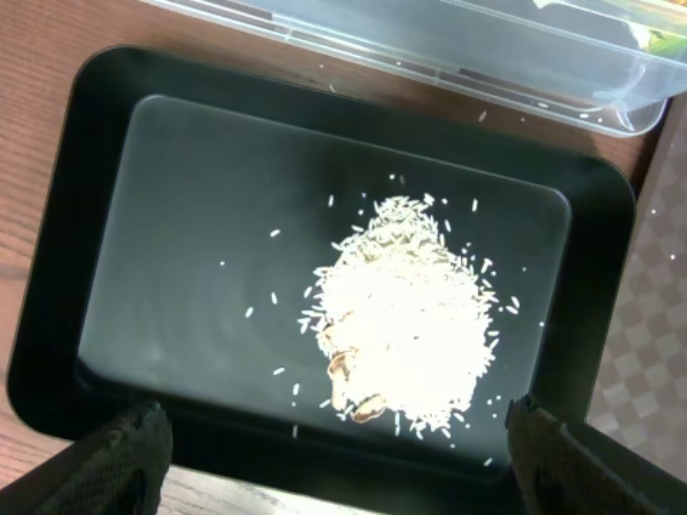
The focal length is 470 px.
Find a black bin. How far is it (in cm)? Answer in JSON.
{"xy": [89, 272], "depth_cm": 24.9}
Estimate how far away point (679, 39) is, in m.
0.17
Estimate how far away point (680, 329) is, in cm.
25.6
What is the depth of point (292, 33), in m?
0.25
